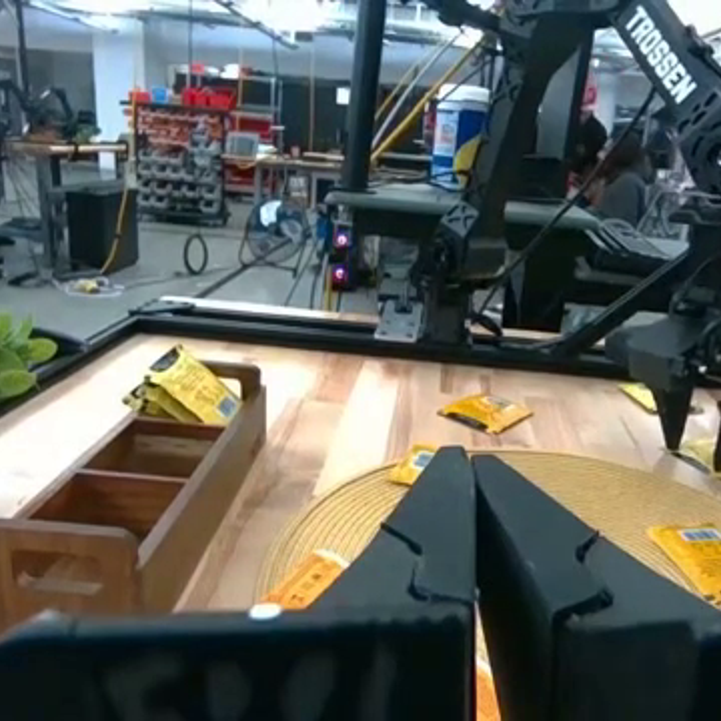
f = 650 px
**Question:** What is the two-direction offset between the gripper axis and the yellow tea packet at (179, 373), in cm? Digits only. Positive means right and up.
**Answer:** -18.7, -11.1

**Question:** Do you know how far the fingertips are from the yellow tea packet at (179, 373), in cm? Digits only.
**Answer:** 40.9

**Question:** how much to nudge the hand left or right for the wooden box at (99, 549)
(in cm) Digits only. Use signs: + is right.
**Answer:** -15.2

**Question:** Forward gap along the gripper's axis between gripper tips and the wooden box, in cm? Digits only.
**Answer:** 14.4

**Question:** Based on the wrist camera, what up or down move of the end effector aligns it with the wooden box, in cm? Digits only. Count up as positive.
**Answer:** -11.8

